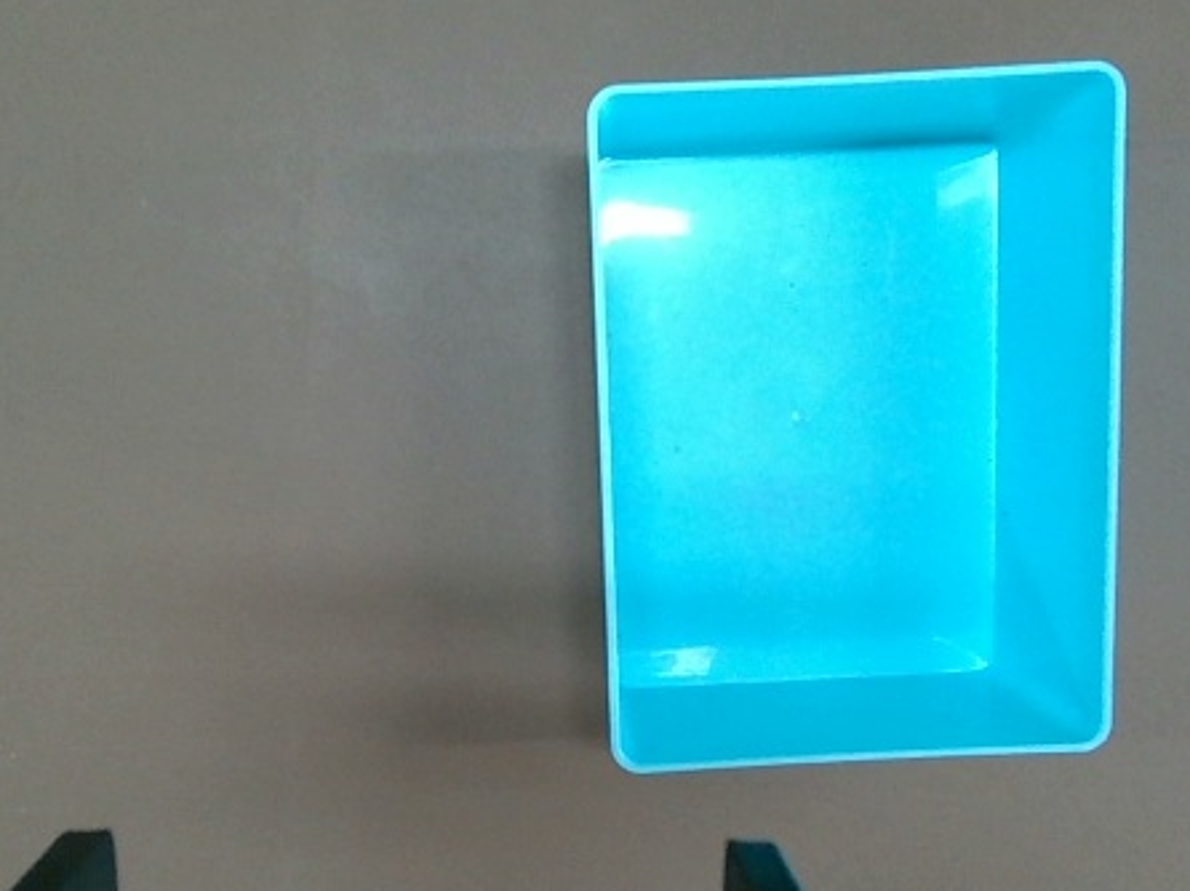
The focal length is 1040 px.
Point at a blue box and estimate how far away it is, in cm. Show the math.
Location: (1049, 380)
Opposite edges: (854, 79), (880, 759)
Size in pixels = sqrt((880 - 854)^2 + (759 - 79)^2) = 680 px
Real size ≈ 32.2 cm
Distance from the camera = focal length * real size / size in pixels = 1040 * 32.2 / 680 = 49.2 cm
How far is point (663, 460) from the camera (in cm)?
58.0
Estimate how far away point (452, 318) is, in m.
0.571
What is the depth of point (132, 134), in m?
0.561
